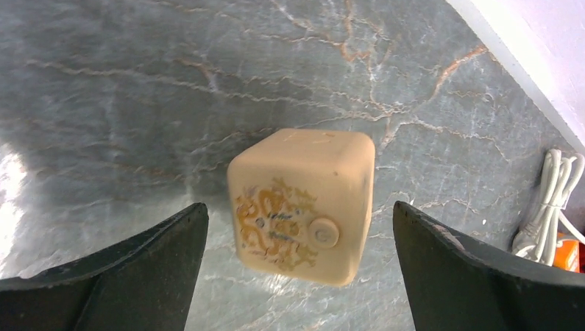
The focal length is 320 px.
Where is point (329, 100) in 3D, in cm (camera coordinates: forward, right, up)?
(19.6, 2.3, 4.0)

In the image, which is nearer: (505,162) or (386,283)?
(386,283)

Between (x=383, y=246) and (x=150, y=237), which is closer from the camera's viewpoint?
(x=150, y=237)

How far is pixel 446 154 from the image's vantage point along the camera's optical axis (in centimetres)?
28.3

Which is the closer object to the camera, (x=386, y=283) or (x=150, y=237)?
(x=150, y=237)

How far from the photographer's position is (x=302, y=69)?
18.0 cm

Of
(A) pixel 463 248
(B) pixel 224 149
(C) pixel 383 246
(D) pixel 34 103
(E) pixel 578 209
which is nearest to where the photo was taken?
(A) pixel 463 248

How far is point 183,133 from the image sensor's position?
0.155m

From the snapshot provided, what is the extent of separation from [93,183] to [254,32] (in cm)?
10.2

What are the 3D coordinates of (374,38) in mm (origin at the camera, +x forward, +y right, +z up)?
(203, 52, 81)

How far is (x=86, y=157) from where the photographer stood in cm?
13.6

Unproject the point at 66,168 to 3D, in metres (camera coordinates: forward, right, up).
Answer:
(0.133, -0.093, -0.001)

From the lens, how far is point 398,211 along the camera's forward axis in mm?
136

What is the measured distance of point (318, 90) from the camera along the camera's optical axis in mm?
190

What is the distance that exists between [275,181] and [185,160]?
6.1 cm

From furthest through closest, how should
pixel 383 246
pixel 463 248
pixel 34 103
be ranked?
pixel 383 246
pixel 34 103
pixel 463 248

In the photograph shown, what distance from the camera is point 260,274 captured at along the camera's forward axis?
0.205m

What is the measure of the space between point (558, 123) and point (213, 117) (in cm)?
46.8

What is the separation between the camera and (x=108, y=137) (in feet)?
0.454

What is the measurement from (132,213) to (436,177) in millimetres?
247

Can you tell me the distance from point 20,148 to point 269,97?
10.9 centimetres

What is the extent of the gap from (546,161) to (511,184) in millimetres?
80

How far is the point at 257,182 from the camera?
123mm
